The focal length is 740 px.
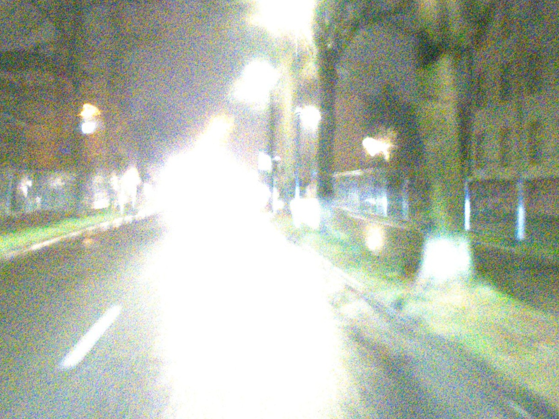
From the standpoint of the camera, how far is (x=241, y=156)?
51.1m

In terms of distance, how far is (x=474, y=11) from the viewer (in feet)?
32.1

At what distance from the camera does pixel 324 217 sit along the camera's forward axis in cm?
2142

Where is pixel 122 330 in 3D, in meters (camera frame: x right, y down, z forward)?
(-1.70, 1.24, 7.94)

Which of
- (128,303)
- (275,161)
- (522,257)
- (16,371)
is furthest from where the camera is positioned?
(275,161)

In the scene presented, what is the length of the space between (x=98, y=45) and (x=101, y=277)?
1732cm

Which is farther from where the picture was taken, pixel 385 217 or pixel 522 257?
pixel 385 217

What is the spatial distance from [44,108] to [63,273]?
59.7ft

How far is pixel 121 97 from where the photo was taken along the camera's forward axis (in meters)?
36.7

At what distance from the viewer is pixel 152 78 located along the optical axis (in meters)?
30.5

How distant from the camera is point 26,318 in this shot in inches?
336

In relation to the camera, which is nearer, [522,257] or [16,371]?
[16,371]

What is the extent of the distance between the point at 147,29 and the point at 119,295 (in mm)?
20457

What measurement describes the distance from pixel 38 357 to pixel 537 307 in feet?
18.1

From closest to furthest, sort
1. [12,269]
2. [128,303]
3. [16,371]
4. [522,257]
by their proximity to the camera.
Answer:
[16,371] < [128,303] < [12,269] < [522,257]

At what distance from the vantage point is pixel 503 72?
134 ft

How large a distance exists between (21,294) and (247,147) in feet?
133

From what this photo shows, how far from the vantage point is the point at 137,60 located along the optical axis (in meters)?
30.2

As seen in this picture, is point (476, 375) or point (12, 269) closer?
point (476, 375)

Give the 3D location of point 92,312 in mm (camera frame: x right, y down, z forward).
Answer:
(-2278, 1200, 8935)

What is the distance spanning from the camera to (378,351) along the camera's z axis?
7.20 m

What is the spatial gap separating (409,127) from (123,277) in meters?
5.54

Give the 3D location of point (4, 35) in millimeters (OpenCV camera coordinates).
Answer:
(-10665, -6427, 28074)
